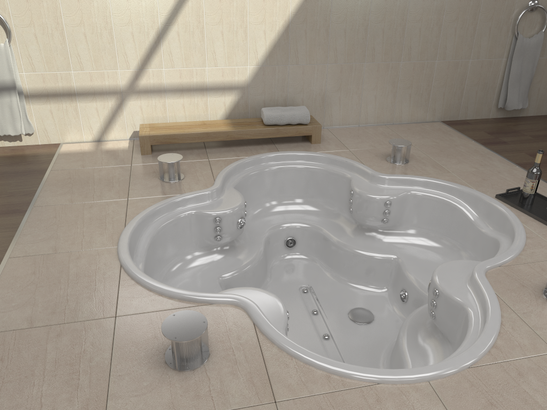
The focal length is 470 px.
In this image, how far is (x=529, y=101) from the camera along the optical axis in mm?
4124

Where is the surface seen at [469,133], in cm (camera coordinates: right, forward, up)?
(155, 375, 57)

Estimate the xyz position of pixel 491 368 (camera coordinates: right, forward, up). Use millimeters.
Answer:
(724, 1577, -543)

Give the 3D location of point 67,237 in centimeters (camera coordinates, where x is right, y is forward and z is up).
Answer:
(-99, 227, -15)

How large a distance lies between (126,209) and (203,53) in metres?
1.39

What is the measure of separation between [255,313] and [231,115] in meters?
2.13

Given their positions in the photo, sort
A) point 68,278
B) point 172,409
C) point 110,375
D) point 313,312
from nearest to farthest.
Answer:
point 172,409 → point 110,375 → point 68,278 → point 313,312

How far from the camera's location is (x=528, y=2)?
371cm

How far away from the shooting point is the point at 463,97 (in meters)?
3.97

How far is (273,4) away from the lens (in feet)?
10.8

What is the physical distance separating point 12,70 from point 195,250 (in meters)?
1.70

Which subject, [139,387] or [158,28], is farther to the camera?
[158,28]

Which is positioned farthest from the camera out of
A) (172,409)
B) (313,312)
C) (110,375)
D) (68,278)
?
(313,312)

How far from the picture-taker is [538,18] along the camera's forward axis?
379 centimetres

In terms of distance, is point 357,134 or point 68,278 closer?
point 68,278

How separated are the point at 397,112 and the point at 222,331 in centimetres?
277

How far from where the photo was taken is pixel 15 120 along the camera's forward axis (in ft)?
10.5

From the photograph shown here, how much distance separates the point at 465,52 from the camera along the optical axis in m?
3.78

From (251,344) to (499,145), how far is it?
2710mm

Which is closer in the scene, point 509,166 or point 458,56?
point 509,166

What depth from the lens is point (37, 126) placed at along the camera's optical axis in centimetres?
332

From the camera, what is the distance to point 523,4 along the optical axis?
3.71 metres

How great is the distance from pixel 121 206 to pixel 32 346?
1.04 meters
